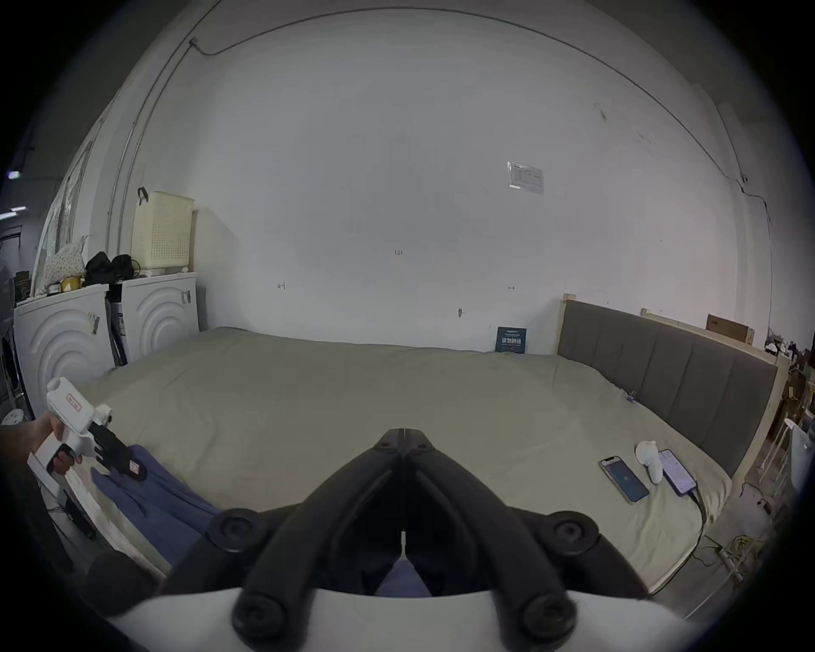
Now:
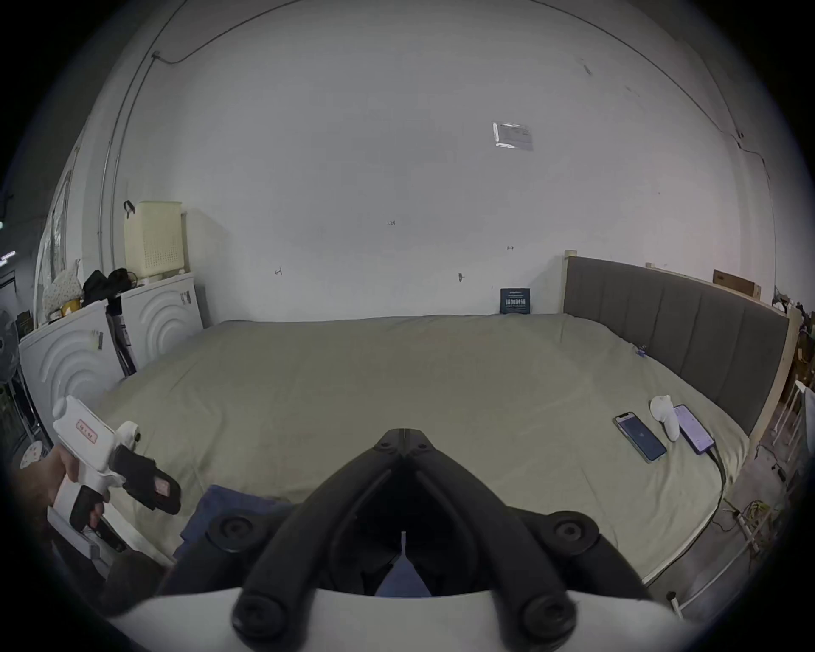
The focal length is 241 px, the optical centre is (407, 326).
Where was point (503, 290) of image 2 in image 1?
[500, 329]
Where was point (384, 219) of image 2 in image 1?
[392, 247]
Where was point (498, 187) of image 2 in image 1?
[506, 228]
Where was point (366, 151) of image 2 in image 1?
[382, 178]
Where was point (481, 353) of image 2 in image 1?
[476, 390]
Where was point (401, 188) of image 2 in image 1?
[412, 219]
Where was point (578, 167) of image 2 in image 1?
[584, 212]
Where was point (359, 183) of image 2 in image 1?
[372, 209]
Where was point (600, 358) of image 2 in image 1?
[591, 402]
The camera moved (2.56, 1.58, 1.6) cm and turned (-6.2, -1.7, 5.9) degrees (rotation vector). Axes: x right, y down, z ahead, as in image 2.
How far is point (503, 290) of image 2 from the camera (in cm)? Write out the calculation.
Same point in image 1: (500, 329)
Lens distortion: small
Corrected for the turn = (500, 329) rotated by (6.2, 1.7, -5.9) degrees = (507, 293)
Disparity in x = 507 - 503 = 4 px, too small to triangulate
Estimated depth ≈ 120.8 cm
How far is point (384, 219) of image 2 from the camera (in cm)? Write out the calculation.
Same point in image 1: (392, 247)
Lens distortion: small
Corrected for the turn = (392, 247) rotated by (6.2, 1.7, -5.9) degrees = (389, 219)
Disparity in x = 389 - 384 = 5 px, too small to triangulate
Estimated depth ≈ 110.6 cm
